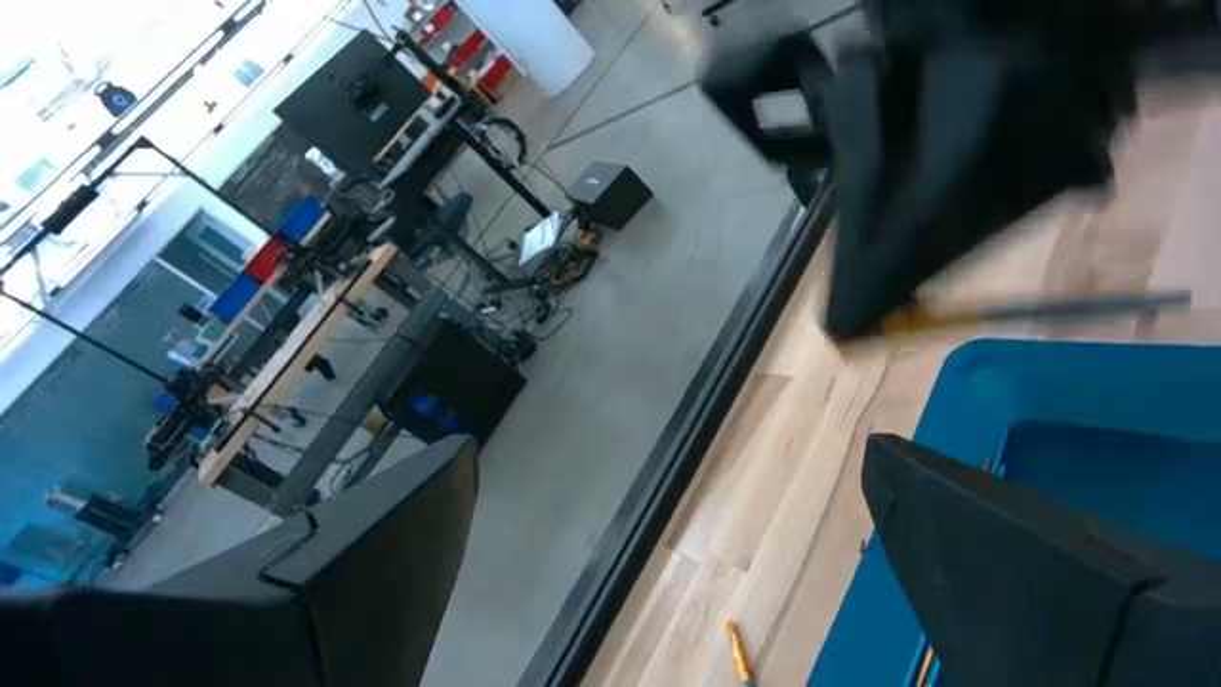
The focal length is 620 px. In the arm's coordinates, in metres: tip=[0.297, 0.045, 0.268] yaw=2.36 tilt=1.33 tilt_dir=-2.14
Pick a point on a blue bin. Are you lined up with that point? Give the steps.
Blue bin: pixel (1082, 416)
Spot straight below the gripper: below the picture
Offset right in the picture ≈ 0.086 m
Offset up in the picture ≈ 0.169 m
Picture right, in the arm's axes = (cos(yaw), sin(yaw)) = (cos(2.36), sin(2.36)) = (-0.710, 0.704)
Picture up, in the arm's axes = (-sin(yaw), cos(yaw)) = (-0.704, -0.710)
Move = offset right × picture right + offset up × picture up = 0.086 × (-0.710, 0.704) + 0.169 × (-0.704, -0.710) = (-0.180, -0.059) m
New position = tip + move = (0.297, 0.045) + (-0.180, -0.059) = (0.117, -0.014) m
Distance to move = √((-0.180)² + (-0.059)²) = 0.189 m
Lined up (within 0.02 m)? 0.189 ≥ 0.02, so no
